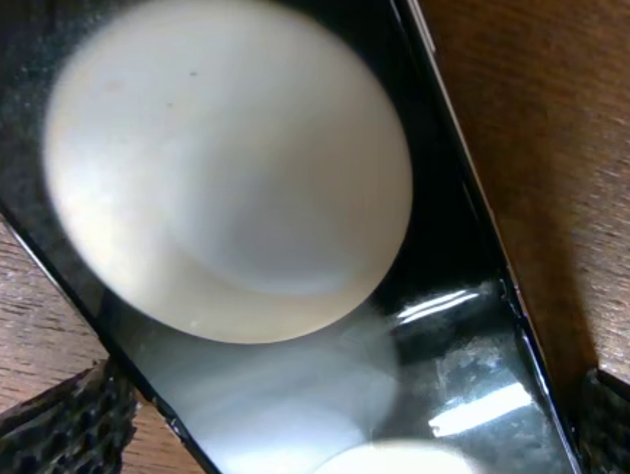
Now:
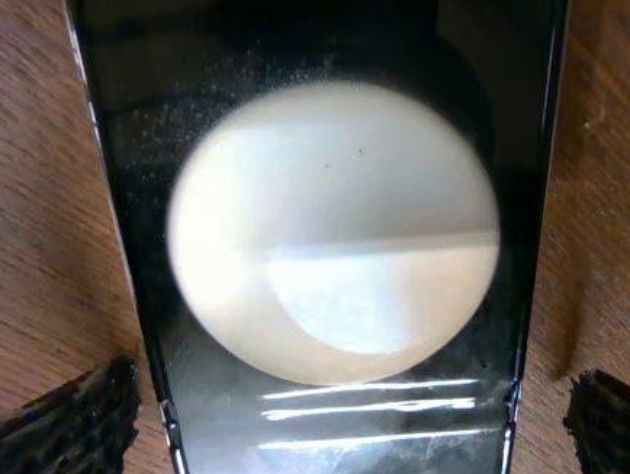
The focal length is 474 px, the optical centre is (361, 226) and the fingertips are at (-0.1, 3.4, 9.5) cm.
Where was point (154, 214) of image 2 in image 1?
[44, 219]
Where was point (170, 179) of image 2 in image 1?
[38, 179]
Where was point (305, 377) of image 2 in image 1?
[269, 335]
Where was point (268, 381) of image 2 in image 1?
[236, 350]
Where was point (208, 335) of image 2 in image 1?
[152, 320]
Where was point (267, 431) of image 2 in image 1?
[263, 401]
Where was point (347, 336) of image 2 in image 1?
[289, 277]
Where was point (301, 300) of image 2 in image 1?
[219, 254]
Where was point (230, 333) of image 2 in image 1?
[170, 311]
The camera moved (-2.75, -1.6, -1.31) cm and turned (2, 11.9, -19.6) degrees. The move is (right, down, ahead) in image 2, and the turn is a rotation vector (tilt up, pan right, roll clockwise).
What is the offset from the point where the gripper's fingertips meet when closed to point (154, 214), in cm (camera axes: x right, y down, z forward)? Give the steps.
Match in image 1: (44, 219)
Lens distortion: small
Without the rotation = (44, 219) rotated by (-2, -11.9, 19.6) degrees = (-97, 92)
Disparity in x = -97 - 154 = -251 px
Pixels from centre = -97 - 361 = -458 px
Depth = (focal length * move right - pixels from centre * move ahead) / disparity = (474 * (-2.75) - (-458) * (-1.31)) / (-251) = (-1303.5 - 599.98) / (-251) = -1903.48 / (-251) = 7.6 cm
Right of the camera = (x - centre x) * depth / focal length = (154 - 361) * 7.6 / 474 = -3.3 cm
Down from the camera = (y - centre y) * depth / focal length = (214 - 226) * 7.6 / 474 = -0.2 cm
From the fingertips = (right, down, depth) - fingertips = (-3.3, -0.2, 7.6) - (-0.1, 3.4, 9.5) = (-3.2, -3.6, -1.9) cm
Between the fingers? no
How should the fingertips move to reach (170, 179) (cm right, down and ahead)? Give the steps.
Match in image 1: (38, 179)
Lens distortion: small
Without the rotation = (38, 179) rotated by (-2, -11.9, 19.6) degrees = (-86, 46)
Disparity in x = -86 - 170 = -256 px
Pixels from centre = -86 - 361 = -447 px
Depth = (focal length * move right - pixels from centre * move ahead) / disparity = (474 * (-2.75) - (-447) * (-1.31)) / (-256) = (-1303.5 - 585.57) / (-256) = -1889.07 / (-256) = 7.4 cm
Right of the camera = (x - centre x) * depth / focal length = (170 - 361) * 7.4 / 474 = -3.0 cm
Down from the camera = (y - centre y) * depth / focal length = (179 - 226) * 7.4 / 474 = -0.7 cm
From the fingertips = (right, down, depth) - fingertips = (-3.0, -0.7, 7.4) - (-0.1, 3.4, 9.5) = (-2.9, -4.1, -2.1) cm
Between the fingers? no
